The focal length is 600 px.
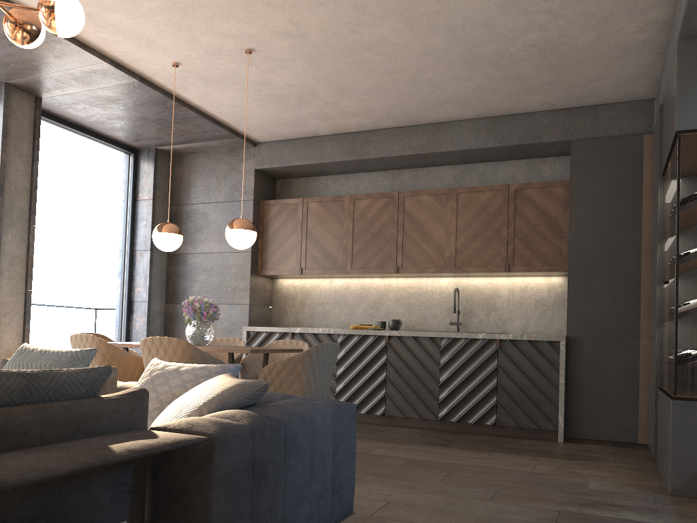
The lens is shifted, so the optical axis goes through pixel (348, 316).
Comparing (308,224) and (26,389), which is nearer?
(26,389)

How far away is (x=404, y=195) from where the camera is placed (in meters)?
6.28

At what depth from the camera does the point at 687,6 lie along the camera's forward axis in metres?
3.31

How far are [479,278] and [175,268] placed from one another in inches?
142

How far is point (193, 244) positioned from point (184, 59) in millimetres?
2670

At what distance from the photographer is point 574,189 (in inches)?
216

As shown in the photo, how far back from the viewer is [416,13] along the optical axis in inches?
159

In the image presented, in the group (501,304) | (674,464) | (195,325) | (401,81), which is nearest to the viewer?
(674,464)

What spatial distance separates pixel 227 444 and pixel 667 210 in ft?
12.1

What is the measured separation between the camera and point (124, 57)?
15.9 ft

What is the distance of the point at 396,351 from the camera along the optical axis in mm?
6010

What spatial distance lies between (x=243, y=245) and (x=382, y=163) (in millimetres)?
2538

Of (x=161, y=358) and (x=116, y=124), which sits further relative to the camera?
(x=116, y=124)

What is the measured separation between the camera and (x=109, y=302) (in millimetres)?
6818

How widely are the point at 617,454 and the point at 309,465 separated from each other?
3510mm

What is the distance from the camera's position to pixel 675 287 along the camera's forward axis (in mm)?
3620

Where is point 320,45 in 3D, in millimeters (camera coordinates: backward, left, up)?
(-4518, 212, 2038)

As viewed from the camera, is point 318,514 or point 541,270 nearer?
point 318,514

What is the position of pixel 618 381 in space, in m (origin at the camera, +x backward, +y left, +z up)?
(-5.26, -2.36, -0.57)

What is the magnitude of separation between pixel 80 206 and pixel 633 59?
5.42 m

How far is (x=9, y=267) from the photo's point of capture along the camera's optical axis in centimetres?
538

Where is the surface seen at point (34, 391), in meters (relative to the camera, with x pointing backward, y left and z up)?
(-1.53, 0.80, -0.19)

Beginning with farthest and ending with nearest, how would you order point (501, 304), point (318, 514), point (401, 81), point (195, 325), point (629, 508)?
point (501, 304)
point (401, 81)
point (195, 325)
point (629, 508)
point (318, 514)
